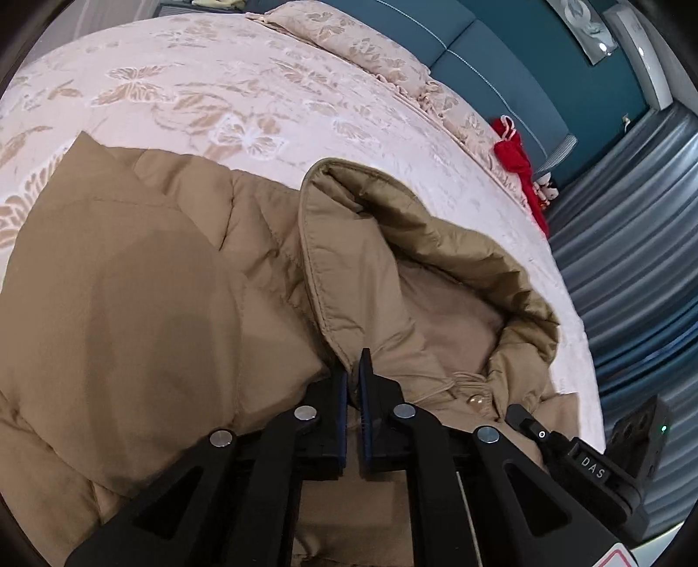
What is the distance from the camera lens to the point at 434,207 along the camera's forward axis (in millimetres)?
324

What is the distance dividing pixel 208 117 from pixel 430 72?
49.29 inches

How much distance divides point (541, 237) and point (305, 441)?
1.31m

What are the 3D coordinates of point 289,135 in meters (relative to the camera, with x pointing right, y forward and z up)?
(-0.059, 0.221, 0.149)

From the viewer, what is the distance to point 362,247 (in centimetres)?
13.9

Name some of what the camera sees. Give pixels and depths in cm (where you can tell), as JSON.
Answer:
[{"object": "tan padded jacket", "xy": [183, 305]}, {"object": "hood", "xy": [393, 244], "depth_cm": 16.9}, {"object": "butterfly-patterned bedspread", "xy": [183, 83]}]

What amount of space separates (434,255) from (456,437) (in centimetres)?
12.5

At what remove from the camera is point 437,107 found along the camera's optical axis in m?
0.78

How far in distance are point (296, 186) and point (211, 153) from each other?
0.231 feet

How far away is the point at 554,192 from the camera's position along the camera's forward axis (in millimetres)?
1428

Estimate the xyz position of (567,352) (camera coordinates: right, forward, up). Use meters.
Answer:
(0.504, 0.473, -0.137)

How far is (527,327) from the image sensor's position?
208mm

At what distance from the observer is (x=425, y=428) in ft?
0.21

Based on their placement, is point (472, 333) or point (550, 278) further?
point (550, 278)

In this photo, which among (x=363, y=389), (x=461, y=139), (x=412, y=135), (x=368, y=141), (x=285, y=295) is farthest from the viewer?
(x=461, y=139)

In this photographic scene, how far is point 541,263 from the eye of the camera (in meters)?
0.69

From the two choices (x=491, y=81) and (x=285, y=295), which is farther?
(x=491, y=81)

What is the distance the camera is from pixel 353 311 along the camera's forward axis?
4.86 inches
